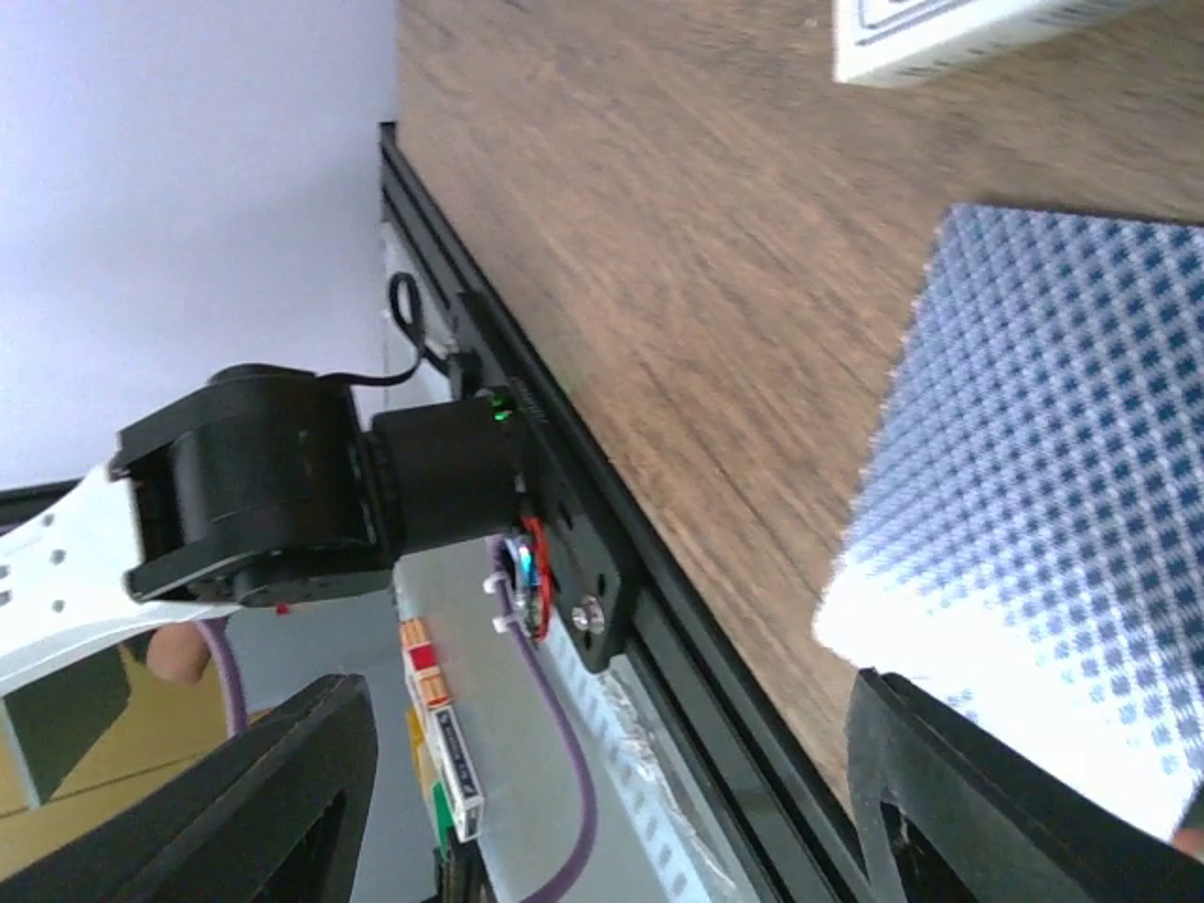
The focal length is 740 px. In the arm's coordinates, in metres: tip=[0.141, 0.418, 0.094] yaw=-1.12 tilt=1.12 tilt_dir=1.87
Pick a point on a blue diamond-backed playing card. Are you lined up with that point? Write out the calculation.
Blue diamond-backed playing card: at (1022, 563)
Spot straight below the gripper: (962, 605)
Gap right in the image ≈ 0.007 m
Gap up in the image ≈ 0.010 m
Image right, in the arm's axes = (cos(yaw), sin(yaw)) = (cos(-1.12), sin(-1.12)) = (0.436, -0.900)
Image up, in the arm's axes = (-sin(yaw), cos(yaw)) = (0.900, 0.436)
Move = gap right × image right + gap up × image up = 0.007 × (0.436, -0.900) + 0.010 × (0.900, 0.436) = (0.012, -0.002) m
Goal = tip + move = (0.141, 0.418) + (0.012, -0.002) = (0.153, 0.416) m
Length of the move = √(0.012² + (-0.002)²) = 0.012 m
Lined up (within 0.02 m)? 0.012 < 0.02, so yes
